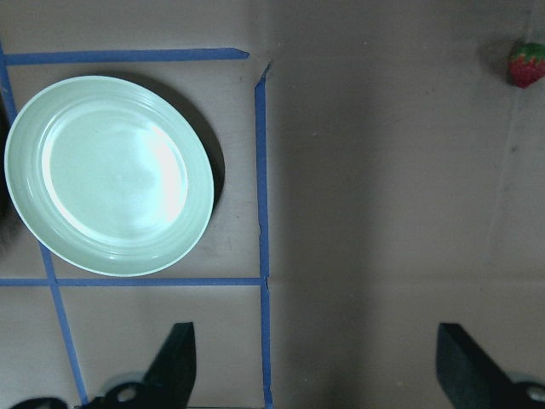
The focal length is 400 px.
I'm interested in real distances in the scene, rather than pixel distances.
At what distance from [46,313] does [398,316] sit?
0.41 m

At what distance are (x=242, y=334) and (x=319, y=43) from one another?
0.33m

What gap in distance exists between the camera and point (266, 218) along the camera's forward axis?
0.42 m

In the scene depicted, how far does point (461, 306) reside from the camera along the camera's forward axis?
457 millimetres

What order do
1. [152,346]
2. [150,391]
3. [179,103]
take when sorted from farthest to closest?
[152,346], [179,103], [150,391]

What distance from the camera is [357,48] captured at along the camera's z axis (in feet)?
1.16

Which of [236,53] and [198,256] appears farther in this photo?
[198,256]

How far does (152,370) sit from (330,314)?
374 millimetres

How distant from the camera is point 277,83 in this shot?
36.6cm

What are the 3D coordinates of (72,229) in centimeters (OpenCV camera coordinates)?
(-21.4, 2.6, 41.1)

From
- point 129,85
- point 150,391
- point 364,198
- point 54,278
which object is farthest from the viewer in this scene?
point 54,278

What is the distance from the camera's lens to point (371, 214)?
41.4 centimetres

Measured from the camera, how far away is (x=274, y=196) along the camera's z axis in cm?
40.8

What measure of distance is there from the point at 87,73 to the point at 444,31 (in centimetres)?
32.4

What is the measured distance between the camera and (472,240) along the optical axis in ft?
1.39

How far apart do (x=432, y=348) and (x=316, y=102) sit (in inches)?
12.87

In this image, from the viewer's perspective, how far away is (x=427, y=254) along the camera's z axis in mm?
431

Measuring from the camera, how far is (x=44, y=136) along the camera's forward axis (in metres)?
0.38

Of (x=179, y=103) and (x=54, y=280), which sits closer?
(x=179, y=103)

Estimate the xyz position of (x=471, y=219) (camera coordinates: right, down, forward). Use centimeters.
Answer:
(20.0, 1.6, 41.5)

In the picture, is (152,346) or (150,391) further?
(152,346)

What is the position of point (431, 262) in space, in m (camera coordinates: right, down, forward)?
(0.165, 0.063, 0.434)
